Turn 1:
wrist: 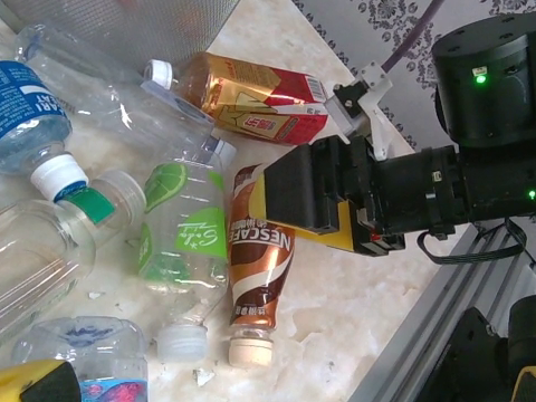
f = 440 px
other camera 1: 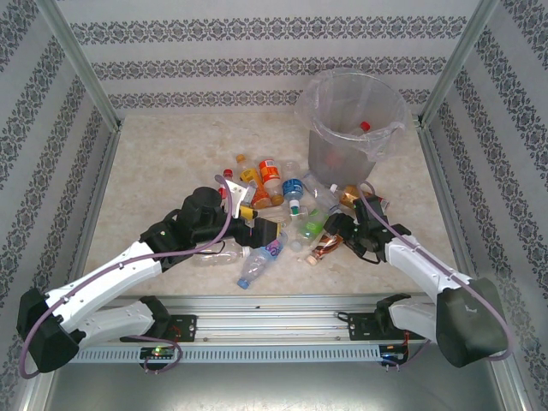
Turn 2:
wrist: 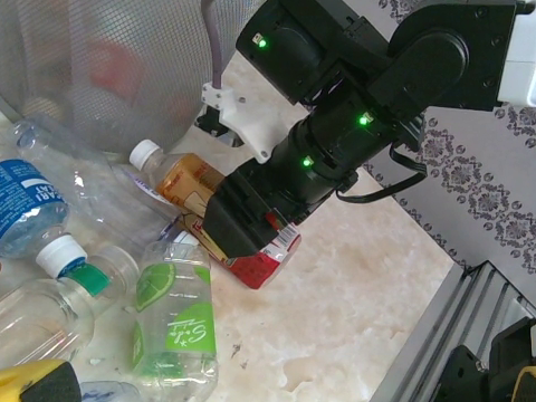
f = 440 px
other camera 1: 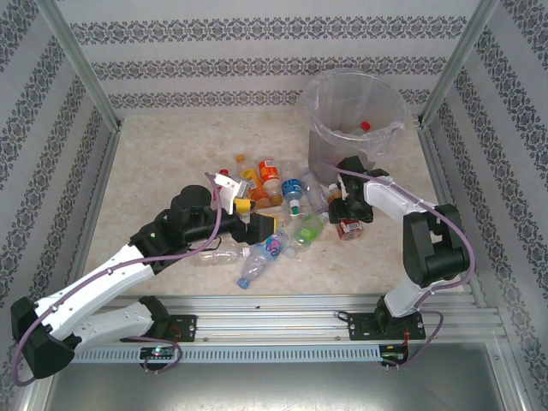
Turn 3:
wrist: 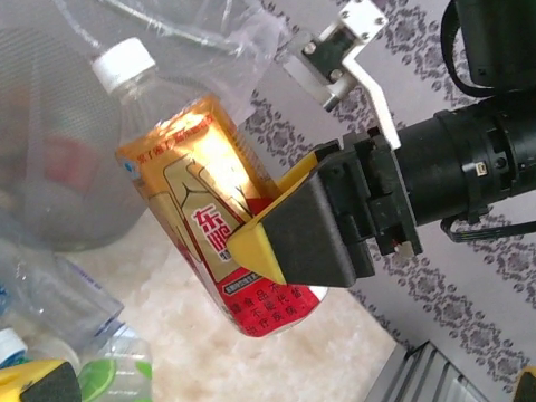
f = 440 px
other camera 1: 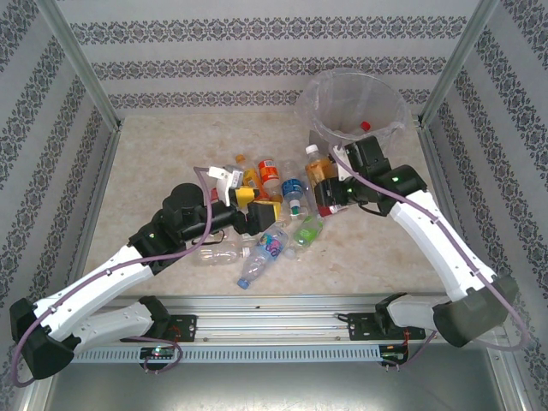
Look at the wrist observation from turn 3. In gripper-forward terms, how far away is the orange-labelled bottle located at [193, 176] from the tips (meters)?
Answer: 0.147
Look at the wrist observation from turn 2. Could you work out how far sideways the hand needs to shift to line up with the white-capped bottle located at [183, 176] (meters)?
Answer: 0.102 left
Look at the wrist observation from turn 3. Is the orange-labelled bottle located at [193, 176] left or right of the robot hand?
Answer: left
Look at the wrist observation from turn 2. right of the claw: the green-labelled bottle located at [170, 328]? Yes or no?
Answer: No
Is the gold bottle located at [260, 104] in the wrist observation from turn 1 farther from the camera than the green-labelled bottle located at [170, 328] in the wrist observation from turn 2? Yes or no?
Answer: Yes
